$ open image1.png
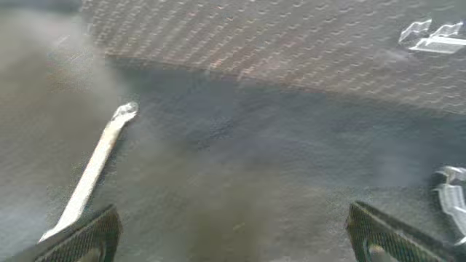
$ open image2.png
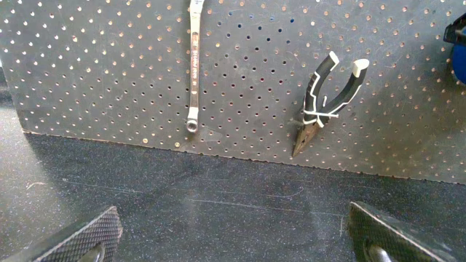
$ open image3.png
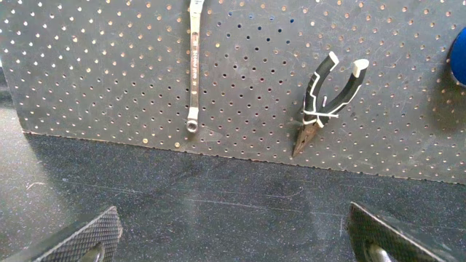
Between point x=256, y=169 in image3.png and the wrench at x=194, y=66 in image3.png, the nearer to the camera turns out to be the wrench at x=194, y=66 in image3.png.
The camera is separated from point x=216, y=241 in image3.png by 254 mm.
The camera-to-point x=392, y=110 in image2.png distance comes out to 330 mm.
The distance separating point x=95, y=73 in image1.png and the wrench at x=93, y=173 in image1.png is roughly 195 mm.
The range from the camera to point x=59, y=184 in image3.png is 302 mm.
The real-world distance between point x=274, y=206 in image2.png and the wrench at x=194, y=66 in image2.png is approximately 211 mm.
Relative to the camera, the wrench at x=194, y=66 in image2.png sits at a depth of 310 mm.
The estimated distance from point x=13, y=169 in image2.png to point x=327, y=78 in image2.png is 443 mm.
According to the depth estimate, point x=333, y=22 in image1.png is 268 mm from the camera.
